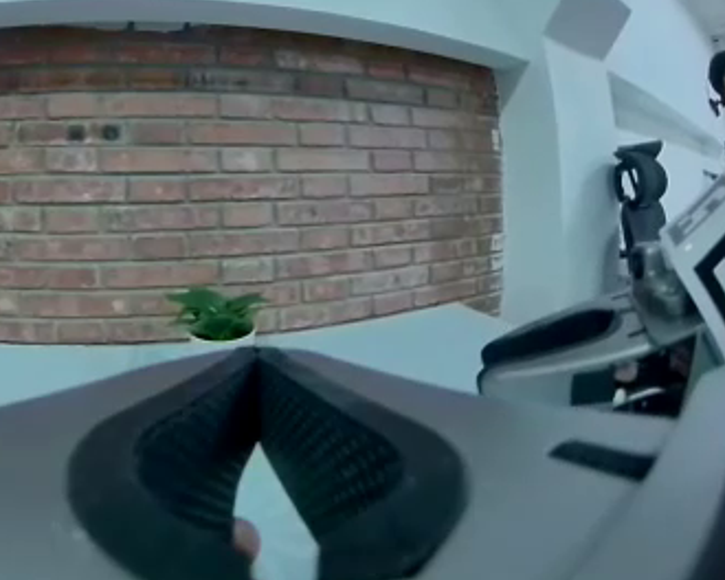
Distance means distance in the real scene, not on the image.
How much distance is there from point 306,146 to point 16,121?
0.619 meters

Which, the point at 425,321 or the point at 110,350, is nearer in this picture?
the point at 110,350

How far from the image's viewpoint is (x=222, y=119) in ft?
1.829

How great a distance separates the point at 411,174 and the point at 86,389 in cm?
83.9

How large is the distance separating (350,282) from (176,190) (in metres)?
0.443

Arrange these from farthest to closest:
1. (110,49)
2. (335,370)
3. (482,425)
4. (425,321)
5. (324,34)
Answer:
(425,321) → (324,34) → (110,49) → (335,370) → (482,425)

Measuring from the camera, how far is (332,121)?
0.680 metres

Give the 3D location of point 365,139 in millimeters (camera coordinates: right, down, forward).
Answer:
(20, -346, 733)

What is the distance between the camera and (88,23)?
347 millimetres

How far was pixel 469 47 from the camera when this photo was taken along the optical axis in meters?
0.695

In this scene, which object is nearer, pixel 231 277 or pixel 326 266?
pixel 231 277

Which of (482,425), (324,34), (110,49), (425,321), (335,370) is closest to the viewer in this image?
(482,425)

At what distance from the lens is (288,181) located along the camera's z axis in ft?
2.178

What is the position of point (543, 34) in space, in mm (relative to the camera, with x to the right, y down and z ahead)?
(552, -640, 730)

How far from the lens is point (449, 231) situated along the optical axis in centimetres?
92.4

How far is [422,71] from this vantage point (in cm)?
77.2

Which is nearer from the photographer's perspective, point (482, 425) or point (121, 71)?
point (482, 425)

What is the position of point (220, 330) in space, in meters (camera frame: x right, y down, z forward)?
(-0.213, 0.071, 0.494)

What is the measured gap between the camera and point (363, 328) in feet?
2.641

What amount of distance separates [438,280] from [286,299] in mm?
426

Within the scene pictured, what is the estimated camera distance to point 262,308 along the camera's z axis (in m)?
0.707

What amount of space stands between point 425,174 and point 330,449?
84.4cm

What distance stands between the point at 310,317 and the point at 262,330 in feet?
0.374
